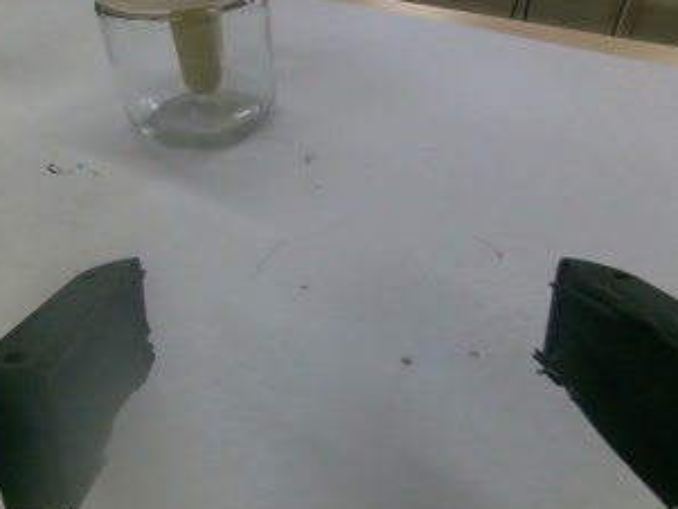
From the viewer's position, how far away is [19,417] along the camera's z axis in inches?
2.38

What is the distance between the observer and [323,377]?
0.153 metres

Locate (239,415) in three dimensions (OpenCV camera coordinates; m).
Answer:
(-0.029, 0.047, 0.142)

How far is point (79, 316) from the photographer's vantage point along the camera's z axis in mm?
70

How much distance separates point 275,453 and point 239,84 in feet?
0.581

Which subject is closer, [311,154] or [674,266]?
[674,266]

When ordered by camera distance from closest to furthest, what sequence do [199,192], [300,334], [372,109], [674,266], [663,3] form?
[300,334] < [674,266] < [199,192] < [372,109] < [663,3]

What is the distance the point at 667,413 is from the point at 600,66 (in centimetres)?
31.6

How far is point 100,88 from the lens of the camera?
1.001 ft

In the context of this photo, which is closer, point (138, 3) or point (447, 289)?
point (447, 289)

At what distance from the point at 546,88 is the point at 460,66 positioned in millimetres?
57

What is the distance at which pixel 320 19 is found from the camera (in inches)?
15.69

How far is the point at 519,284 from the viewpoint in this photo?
18.3cm

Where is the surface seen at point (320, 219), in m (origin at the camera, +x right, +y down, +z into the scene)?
(-0.008, -0.015, 0.209)

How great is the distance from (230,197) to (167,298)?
6.3cm

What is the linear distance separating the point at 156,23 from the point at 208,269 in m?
0.112

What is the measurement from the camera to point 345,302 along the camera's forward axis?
0.175 metres

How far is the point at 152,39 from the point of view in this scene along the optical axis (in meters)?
0.211

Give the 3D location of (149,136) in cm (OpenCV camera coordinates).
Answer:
(-10.1, -6.3, 25.3)

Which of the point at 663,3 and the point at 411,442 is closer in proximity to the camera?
the point at 411,442

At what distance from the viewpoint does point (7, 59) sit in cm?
34.5

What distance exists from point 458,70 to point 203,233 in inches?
8.28

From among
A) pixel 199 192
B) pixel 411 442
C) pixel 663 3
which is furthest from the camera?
pixel 663 3
